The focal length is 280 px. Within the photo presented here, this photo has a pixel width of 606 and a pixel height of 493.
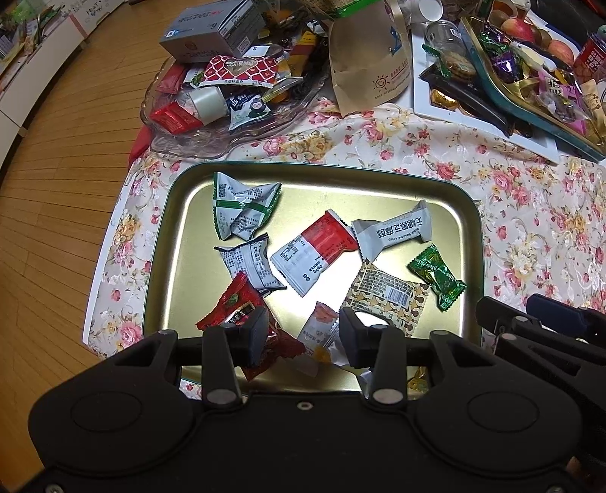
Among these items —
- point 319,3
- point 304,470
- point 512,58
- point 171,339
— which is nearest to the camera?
point 304,470

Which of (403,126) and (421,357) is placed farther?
(403,126)

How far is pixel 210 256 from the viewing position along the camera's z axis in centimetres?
27.6

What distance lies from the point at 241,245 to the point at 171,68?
31.6cm

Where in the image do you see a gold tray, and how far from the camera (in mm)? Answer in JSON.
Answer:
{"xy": [167, 243], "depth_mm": 267}

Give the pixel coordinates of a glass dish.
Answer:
(212, 142)

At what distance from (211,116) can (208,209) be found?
11.2 centimetres

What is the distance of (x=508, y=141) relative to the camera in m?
0.271

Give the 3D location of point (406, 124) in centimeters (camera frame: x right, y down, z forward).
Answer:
(11.0, -13.3, 27.4)

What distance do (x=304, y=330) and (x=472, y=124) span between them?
308 mm

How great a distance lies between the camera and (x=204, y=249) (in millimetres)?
277

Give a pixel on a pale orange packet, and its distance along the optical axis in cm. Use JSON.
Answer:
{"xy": [320, 328], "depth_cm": 24.0}

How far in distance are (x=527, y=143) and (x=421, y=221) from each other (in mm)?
223

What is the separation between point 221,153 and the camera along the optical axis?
27.5cm

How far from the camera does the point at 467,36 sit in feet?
0.901

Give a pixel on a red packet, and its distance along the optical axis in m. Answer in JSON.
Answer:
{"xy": [235, 307], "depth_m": 0.239}

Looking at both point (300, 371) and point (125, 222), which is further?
point (125, 222)

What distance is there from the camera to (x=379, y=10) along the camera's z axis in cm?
22.3

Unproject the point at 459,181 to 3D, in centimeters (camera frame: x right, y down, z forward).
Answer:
(17.5, -7.4, 28.2)

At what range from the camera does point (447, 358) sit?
0.239ft

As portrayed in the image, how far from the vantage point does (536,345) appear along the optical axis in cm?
8.6
